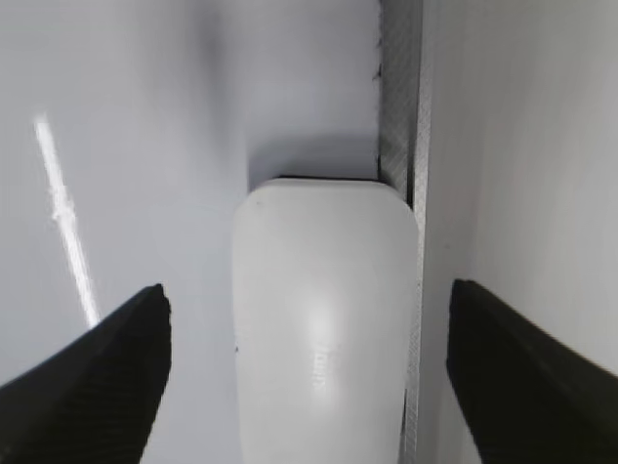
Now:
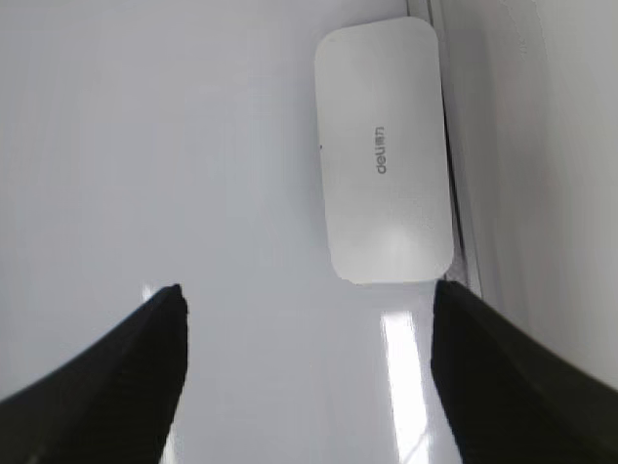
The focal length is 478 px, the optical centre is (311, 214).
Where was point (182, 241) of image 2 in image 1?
hidden
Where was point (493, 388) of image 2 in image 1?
on the gripper
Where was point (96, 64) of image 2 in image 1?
out of view
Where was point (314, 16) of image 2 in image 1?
[233, 117]
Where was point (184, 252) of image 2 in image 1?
hidden
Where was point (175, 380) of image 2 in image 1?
on the gripper
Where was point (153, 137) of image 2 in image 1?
out of view
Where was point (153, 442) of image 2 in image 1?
on the gripper
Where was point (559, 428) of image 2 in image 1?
on the gripper
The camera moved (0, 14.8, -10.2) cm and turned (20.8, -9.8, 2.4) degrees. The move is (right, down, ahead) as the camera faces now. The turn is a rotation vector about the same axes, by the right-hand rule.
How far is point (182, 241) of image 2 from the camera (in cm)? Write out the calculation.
In image 1: hidden, so can't triangulate
Depth by eye ≈ 30.4 cm
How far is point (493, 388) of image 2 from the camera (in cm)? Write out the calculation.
In image 1: it moves with the camera, so can't triangulate
Depth by eye ≈ 8.5 cm
